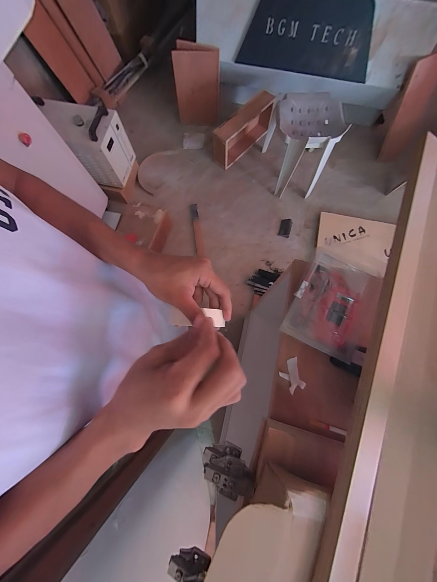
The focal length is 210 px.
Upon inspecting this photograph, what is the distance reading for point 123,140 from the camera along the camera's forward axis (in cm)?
138.1

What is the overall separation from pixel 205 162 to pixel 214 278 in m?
1.684

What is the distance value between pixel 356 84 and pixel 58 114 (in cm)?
193.1

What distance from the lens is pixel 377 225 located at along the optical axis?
1.516 m

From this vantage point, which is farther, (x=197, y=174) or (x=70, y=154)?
(x=197, y=174)

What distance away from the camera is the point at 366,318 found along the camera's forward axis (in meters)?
0.399

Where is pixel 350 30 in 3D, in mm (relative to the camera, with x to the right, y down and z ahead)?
(782, -1544, 1265)

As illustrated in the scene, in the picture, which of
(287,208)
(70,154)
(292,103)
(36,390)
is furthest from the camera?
(287,208)

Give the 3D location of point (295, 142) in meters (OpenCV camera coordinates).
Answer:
(0.454, -0.879, 1.268)

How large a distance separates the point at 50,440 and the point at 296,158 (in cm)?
163.9

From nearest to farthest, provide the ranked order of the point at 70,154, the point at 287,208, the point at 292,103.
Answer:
the point at 70,154
the point at 292,103
the point at 287,208

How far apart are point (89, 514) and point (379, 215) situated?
216.9cm

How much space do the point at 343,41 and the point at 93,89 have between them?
1809mm

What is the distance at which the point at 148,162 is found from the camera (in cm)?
170.1

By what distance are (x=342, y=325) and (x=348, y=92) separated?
2.009 metres

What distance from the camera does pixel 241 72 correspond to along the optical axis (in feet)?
5.119

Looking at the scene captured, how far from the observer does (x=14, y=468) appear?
177mm

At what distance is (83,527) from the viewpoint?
0.493m

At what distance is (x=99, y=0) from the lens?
1.642 m

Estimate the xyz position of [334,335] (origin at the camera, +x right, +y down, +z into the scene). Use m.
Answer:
(0.206, 0.079, 0.379)

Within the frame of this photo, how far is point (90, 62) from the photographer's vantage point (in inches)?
64.73

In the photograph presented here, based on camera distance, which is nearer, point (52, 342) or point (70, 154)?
point (52, 342)
